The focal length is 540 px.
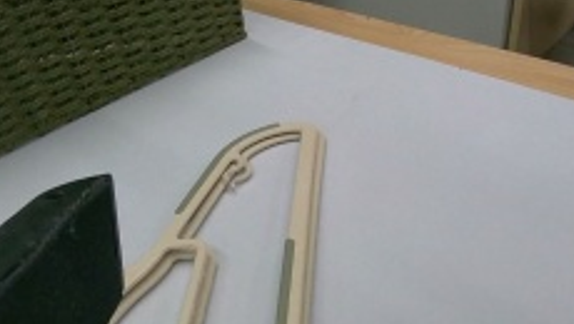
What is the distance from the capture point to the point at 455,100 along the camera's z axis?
441 mm

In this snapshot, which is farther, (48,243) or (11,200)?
(11,200)

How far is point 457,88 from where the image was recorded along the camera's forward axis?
455mm

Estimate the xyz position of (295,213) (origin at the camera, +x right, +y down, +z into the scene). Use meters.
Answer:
(0.006, 0.032, 0.341)

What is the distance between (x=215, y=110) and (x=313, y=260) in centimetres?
19.6

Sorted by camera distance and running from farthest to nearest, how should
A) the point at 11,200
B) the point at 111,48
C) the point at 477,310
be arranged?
the point at 111,48 → the point at 11,200 → the point at 477,310

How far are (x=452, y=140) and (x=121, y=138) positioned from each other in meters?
0.262

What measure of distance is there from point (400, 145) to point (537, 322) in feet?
0.549

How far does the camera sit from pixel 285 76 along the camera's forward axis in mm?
506

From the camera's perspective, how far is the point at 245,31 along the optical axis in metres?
0.601

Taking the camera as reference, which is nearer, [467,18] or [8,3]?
[8,3]

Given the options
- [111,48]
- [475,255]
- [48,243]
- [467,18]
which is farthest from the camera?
[467,18]

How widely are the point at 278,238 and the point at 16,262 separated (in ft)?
0.885

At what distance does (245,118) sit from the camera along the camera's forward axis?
0.451 m

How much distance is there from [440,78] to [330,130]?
12.2 centimetres

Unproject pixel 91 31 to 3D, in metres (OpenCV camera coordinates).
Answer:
(-0.163, -0.109, 0.457)

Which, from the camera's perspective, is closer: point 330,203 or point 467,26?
point 330,203

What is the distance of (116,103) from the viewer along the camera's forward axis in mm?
493

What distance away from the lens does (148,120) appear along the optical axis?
464 mm

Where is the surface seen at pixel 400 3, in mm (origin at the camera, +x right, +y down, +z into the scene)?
(351, -489, 1663)

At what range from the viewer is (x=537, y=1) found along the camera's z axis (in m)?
1.521

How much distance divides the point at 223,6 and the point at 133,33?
0.102 metres

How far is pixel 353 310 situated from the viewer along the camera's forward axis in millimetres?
285
